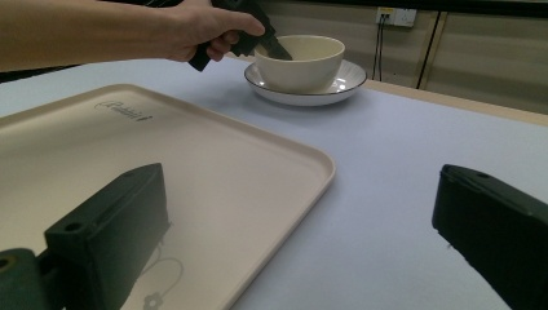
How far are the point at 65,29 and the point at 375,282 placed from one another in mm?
341

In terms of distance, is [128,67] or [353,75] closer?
[353,75]

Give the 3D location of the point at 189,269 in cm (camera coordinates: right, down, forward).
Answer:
(-5.6, 7.6, 18.5)

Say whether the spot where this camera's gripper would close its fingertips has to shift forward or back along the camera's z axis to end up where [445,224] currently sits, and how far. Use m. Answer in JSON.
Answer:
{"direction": "back", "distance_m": 0.023}

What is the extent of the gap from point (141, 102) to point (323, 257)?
13.15 inches

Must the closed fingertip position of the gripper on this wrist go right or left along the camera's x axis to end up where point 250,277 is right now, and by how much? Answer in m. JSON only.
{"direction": "left", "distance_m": 0.023}

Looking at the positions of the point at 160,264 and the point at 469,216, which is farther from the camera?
the point at 160,264

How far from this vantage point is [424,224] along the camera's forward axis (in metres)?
0.217

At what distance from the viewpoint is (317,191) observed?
0.228 metres

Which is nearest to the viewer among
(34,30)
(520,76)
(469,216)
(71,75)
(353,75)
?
(469,216)

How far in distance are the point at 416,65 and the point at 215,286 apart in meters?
1.507

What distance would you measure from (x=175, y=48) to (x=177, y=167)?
0.495ft

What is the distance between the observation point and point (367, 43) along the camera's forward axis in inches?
56.71

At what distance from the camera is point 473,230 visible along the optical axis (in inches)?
3.09

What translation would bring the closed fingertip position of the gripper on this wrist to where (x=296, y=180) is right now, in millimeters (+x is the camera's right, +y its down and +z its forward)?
(12, 17, 146)

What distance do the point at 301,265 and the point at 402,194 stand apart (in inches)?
4.56

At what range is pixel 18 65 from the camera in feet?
0.866

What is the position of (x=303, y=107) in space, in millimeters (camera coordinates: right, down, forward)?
(41, -65, 388)

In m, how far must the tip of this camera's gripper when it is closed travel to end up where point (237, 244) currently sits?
0.112

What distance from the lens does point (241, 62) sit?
1.837 feet

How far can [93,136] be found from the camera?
323mm

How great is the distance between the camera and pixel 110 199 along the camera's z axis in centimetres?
6.7

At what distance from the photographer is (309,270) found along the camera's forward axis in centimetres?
18.6

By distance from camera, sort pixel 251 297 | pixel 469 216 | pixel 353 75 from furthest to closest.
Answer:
pixel 353 75 → pixel 251 297 → pixel 469 216

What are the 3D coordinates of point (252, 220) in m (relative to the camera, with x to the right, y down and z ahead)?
(-0.016, 0.051, 0.220)

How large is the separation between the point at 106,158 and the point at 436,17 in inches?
57.16

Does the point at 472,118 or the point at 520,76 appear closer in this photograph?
the point at 472,118
